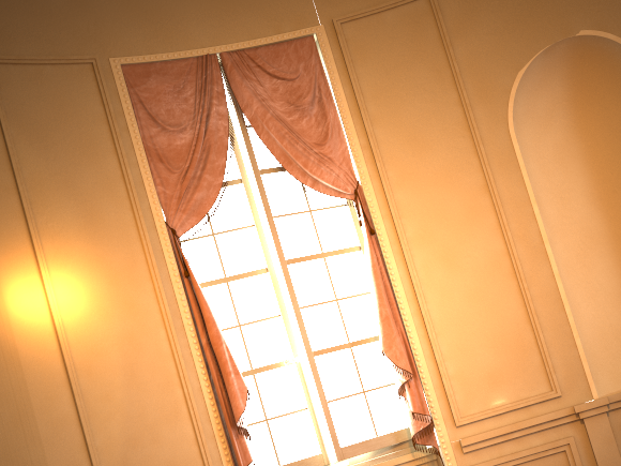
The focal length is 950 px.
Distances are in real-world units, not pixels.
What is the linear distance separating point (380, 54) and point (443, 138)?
712 mm

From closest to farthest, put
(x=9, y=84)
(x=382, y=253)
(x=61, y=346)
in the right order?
(x=61, y=346) < (x=9, y=84) < (x=382, y=253)

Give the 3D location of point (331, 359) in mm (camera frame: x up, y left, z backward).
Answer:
(-815, -134, -6092)

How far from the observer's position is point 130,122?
604 centimetres

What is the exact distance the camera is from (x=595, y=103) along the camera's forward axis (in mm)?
6479

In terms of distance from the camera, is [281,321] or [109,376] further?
[281,321]

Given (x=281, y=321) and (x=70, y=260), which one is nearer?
(x=70, y=260)

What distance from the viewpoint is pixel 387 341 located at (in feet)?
19.6

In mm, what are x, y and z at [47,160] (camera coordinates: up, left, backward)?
(414, 1526, -5695)

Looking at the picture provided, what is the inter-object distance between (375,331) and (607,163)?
195 cm

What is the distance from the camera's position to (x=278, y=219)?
20.6 feet

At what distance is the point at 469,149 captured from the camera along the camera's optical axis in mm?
6270

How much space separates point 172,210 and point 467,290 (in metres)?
1.93

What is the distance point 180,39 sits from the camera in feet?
20.8

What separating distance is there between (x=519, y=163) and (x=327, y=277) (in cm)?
145

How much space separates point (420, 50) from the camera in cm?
644

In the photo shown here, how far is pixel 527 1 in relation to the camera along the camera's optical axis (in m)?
6.30

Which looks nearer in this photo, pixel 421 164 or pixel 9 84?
pixel 9 84

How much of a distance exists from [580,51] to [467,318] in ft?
6.26

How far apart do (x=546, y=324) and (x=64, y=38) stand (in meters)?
3.47

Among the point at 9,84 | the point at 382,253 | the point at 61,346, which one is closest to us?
the point at 61,346

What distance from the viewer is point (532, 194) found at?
613 centimetres

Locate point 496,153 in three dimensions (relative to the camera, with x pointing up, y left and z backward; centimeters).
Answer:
(51, -121, -623)
